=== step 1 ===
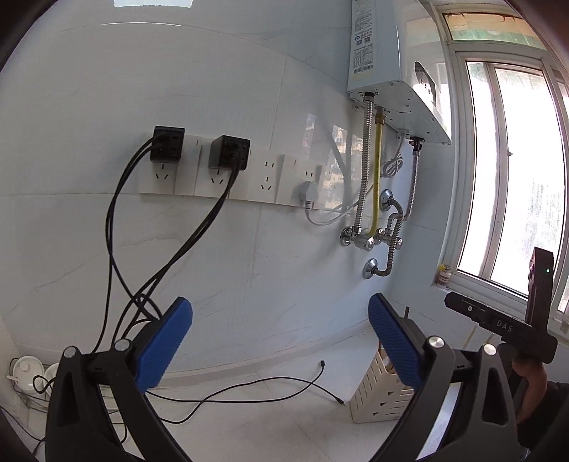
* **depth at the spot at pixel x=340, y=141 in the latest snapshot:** 0.430 m
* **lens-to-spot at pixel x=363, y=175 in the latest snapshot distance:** 0.451 m
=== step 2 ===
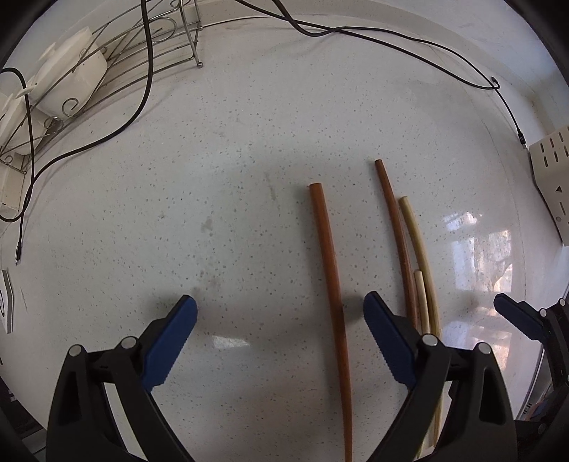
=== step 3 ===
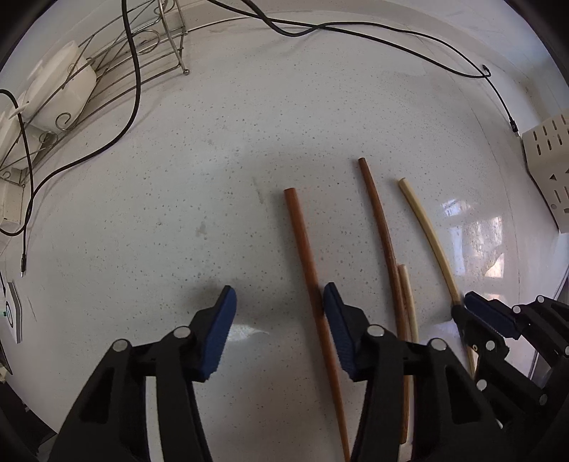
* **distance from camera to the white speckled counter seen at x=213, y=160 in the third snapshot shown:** 0.135 m
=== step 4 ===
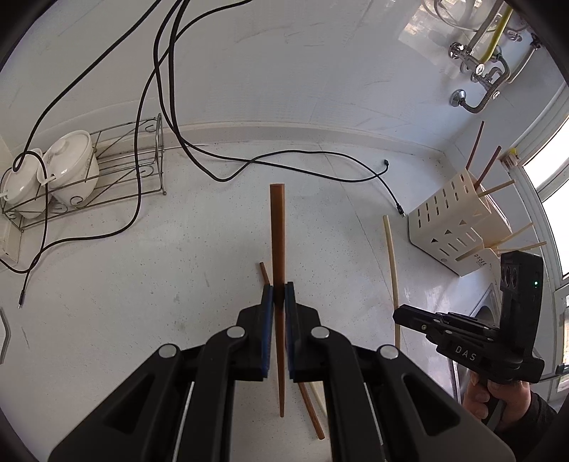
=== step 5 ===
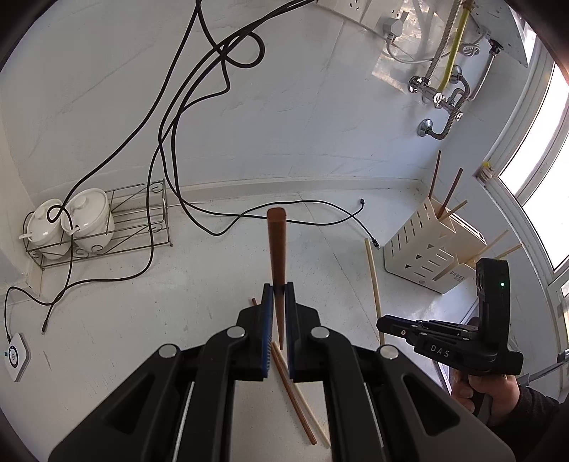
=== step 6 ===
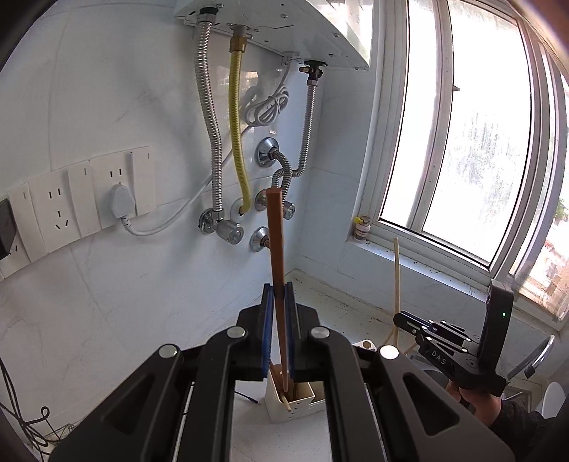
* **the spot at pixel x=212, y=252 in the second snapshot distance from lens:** 0.120 m
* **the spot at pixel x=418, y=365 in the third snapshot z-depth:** 0.061 m
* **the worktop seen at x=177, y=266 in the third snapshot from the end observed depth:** 0.242 m
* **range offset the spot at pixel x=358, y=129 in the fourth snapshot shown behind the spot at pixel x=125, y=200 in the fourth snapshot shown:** 0.171 m
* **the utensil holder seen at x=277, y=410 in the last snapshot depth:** 0.296 m
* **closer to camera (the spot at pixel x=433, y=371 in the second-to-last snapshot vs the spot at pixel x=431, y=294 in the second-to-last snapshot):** The spot at pixel x=433, y=371 in the second-to-last snapshot
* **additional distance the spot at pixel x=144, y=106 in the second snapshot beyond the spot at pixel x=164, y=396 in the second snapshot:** 0.028 m
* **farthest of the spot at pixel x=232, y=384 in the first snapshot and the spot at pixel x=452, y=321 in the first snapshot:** The spot at pixel x=452, y=321 in the first snapshot
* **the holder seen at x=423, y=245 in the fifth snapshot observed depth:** 0.348 m
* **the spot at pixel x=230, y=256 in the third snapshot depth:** 0.129 m
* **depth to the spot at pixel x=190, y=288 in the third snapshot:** 0.127 m
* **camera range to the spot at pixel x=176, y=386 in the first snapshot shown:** 0.358 m
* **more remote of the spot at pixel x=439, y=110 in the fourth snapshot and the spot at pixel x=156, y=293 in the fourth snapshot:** The spot at pixel x=439, y=110 in the fourth snapshot
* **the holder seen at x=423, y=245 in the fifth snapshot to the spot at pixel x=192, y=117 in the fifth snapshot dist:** 0.458 m
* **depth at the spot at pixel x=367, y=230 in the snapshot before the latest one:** 0.479 m
